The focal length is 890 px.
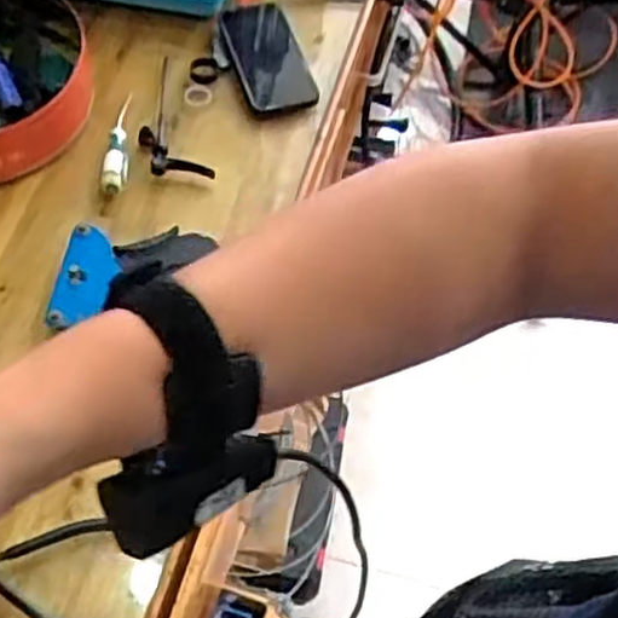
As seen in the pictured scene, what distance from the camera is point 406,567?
47.03 inches

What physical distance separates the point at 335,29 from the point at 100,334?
2.972ft

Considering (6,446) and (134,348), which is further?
(134,348)

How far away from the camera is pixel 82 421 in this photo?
0.895 feet

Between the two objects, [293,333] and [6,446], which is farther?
[293,333]

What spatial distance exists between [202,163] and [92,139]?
121 mm

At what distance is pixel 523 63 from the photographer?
93.49 inches

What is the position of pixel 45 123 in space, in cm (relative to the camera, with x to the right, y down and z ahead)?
(-27.6, -19.1, 91.9)

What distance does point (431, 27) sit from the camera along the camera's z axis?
207.7cm

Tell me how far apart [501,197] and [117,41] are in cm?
80.2

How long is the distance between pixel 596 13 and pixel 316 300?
241.4cm

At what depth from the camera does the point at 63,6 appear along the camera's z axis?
104.3cm

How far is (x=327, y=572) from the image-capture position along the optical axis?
118.8 cm

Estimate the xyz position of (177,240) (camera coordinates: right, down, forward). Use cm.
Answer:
(-13.0, -6.6, 86.1)

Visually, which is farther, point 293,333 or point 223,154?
point 223,154

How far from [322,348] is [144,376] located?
2.75 inches

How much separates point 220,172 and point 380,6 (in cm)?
47.5

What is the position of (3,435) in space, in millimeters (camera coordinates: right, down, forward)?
(-93, 38, 259)

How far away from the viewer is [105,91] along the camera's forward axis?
97.6cm

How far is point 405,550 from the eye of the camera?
1.182m

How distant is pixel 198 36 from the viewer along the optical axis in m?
1.086

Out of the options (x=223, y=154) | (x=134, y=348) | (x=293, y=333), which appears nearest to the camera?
(x=134, y=348)

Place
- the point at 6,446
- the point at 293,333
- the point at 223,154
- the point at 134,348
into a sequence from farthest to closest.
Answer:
the point at 223,154, the point at 293,333, the point at 134,348, the point at 6,446
